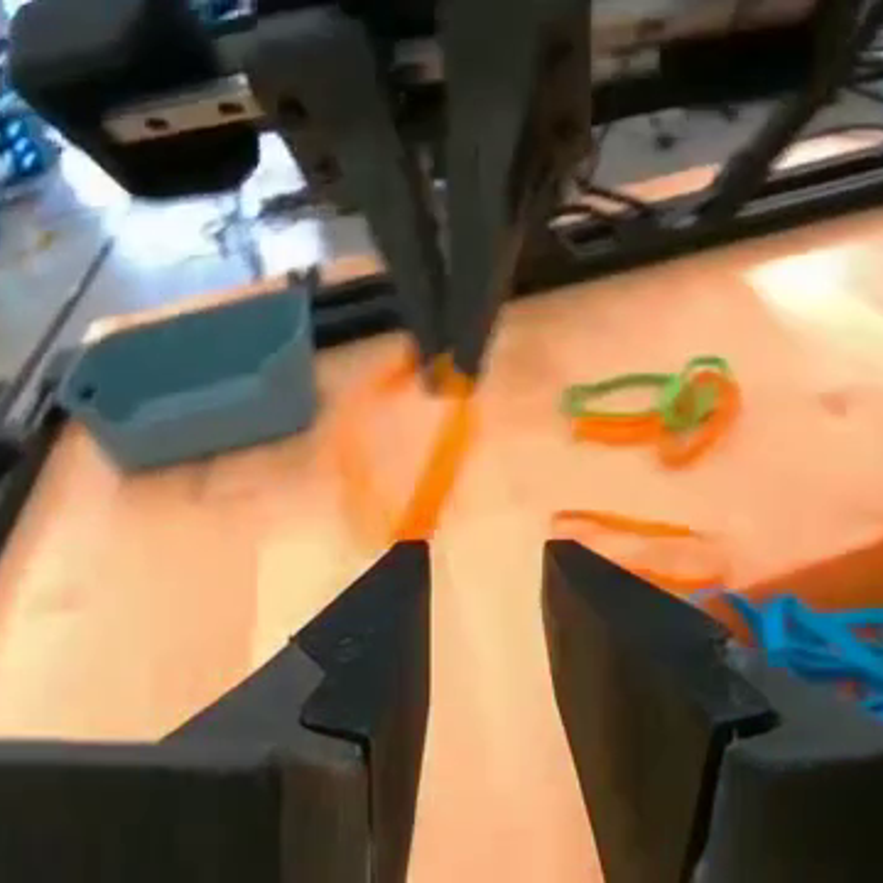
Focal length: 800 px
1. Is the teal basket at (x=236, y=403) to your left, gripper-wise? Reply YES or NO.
YES
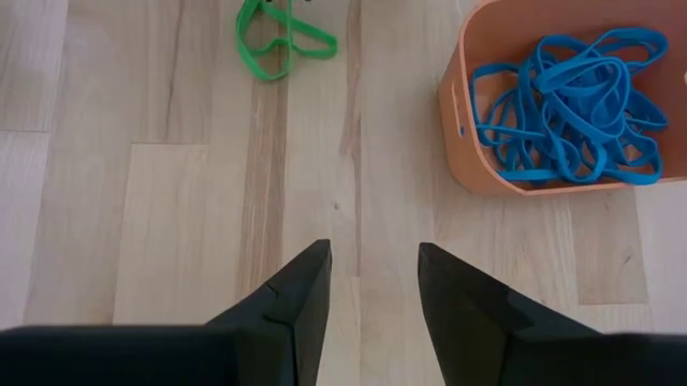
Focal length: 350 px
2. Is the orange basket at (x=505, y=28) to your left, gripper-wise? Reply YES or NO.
NO
